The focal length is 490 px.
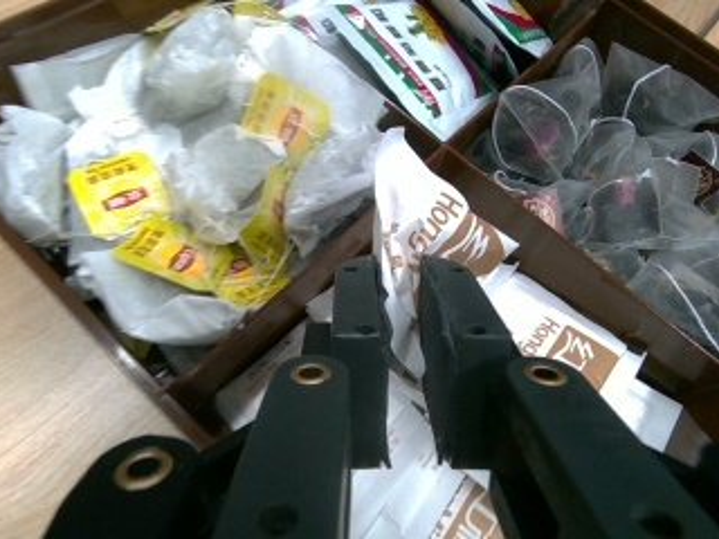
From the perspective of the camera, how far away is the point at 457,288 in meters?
0.092

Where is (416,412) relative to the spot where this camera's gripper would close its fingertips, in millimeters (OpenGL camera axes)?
(12, -41, -54)

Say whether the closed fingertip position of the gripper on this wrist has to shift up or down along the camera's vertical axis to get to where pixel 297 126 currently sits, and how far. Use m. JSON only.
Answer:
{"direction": "up", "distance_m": 0.060}

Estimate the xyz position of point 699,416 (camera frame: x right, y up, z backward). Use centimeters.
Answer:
(11.7, -5.1, -16.8)

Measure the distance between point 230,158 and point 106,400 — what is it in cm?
9.6

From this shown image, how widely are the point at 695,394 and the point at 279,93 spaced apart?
18.4 cm

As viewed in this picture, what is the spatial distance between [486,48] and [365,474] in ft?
0.609

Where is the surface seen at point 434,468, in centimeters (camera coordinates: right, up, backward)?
(2.5, -6.5, -16.0)

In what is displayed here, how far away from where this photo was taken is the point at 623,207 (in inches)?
7.29

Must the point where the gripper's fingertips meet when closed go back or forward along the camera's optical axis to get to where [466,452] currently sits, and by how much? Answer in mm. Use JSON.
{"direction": "back", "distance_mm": 33}

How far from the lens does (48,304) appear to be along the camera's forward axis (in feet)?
0.589

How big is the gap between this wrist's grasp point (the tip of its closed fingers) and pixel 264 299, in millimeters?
57

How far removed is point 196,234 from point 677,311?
16.6 cm

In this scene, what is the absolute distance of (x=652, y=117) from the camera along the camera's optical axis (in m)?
0.208

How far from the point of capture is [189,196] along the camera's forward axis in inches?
5.85

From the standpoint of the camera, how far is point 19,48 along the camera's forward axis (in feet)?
0.526

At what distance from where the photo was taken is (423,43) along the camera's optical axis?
205 millimetres

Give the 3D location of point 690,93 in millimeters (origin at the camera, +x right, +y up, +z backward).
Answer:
(144, 77, -212)

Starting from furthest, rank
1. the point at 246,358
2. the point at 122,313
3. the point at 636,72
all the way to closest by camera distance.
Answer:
the point at 636,72 > the point at 246,358 > the point at 122,313

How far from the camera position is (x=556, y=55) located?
0.217 metres

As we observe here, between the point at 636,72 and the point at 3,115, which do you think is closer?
the point at 3,115

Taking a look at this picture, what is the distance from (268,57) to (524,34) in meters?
0.117

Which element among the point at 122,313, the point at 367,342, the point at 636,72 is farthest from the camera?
the point at 636,72

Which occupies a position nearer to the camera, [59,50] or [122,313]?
[122,313]

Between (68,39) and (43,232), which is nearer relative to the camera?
(43,232)

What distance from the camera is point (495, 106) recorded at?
199mm

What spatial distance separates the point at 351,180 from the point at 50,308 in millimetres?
122
